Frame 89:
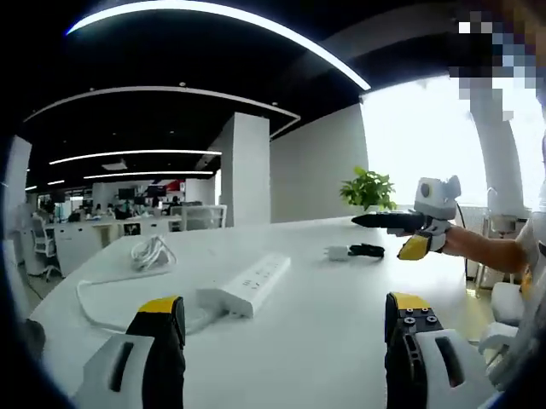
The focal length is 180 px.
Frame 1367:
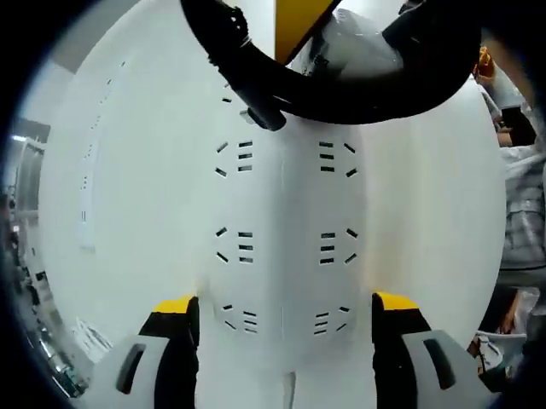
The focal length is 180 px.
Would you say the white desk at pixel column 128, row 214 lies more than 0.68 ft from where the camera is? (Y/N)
N.
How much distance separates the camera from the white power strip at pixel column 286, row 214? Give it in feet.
Around 0.3 ft.
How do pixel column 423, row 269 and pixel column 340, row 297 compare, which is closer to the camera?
Pixel column 340, row 297.
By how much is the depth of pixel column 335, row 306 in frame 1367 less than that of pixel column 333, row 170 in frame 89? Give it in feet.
8.5 ft.
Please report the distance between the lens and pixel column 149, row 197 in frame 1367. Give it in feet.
Around 0.4 ft.
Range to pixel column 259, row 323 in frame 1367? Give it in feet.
Around 0.3 ft.
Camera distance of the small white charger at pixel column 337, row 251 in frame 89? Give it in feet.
Around 1.4 ft.
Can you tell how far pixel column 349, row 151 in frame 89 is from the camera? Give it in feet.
Around 8.0 ft.
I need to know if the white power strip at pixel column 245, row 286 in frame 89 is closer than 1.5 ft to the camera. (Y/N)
Y.
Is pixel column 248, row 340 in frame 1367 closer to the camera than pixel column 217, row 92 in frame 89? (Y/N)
Y.
